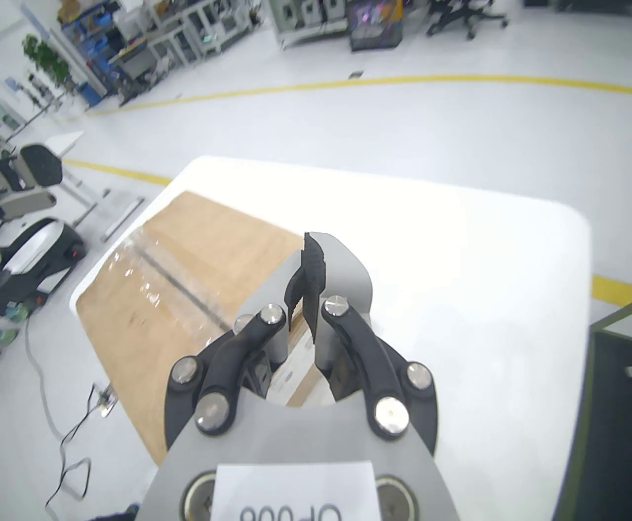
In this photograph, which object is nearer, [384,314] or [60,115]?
[384,314]

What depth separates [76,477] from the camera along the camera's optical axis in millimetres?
928

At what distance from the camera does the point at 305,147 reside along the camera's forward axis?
1.673 metres

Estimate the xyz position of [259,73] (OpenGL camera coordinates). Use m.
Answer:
(-0.558, 2.203, -2.765)

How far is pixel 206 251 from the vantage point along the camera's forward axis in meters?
0.290

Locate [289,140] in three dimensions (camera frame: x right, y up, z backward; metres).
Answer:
(-0.130, 0.873, -1.787)

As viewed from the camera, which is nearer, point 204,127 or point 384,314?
point 384,314

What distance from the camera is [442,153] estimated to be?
126.0cm

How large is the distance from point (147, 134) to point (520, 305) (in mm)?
3728

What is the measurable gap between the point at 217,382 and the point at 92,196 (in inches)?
96.57

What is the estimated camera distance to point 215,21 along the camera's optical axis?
12.086 ft

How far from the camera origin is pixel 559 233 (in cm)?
31.9

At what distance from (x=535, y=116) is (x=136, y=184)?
10.087ft

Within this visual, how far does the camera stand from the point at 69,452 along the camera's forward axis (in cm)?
99.7

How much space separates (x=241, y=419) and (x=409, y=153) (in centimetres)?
155.2

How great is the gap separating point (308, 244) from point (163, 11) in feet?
19.213

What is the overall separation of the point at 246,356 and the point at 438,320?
0.326m

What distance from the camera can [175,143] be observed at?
2.422m

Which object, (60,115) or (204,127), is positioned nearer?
(204,127)

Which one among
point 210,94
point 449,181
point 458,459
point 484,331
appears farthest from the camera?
point 210,94

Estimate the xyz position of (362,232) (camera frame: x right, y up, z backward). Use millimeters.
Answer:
(104, 40, -435)

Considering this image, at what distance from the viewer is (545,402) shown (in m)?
0.237

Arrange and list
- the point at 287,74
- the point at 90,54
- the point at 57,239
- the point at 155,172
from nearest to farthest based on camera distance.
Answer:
the point at 57,239, the point at 155,172, the point at 287,74, the point at 90,54
